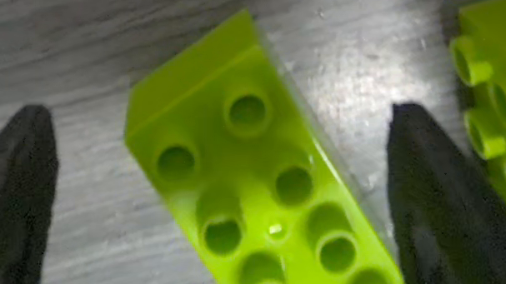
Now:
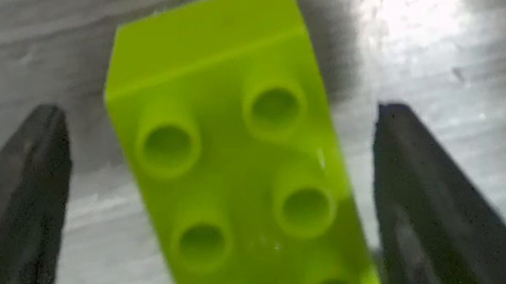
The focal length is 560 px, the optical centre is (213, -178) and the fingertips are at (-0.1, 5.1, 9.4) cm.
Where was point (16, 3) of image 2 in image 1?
[48, 75]
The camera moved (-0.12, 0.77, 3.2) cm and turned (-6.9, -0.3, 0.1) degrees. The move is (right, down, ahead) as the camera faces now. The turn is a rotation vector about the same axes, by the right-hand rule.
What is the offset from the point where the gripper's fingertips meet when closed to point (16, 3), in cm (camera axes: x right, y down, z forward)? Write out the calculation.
In image 1: (48, 75)
Lens distortion: small
Without the rotation = (48, 75) rotated by (6.9, 0.3, -0.1) degrees = (59, -2)
Disparity in x = 59 − 16 = 43 px
Pixels from centre = 59 − 213 = -154 px
Depth = (focal length × move right − pixels from centre × move ahead) ÷ disparity = (560 × (-0.12) − (-154) × 3.2) ÷ 43 = (-67.2 − (-492.8)) ÷ 43 = 425.6 ÷ 43 = 9.9 cm
Right of the camera ≈ -3.5 cm
Down from the camera ≈ 3.0 cm
From the fingertips = (right, down, depth) − fingertips = (-3.5, 3.0, 9.9) − (-0.1, 5.1, 9.4) = (-3.4, -2.1, 0.5) cm
If I closed now, would that point be between the fingertips? maybe
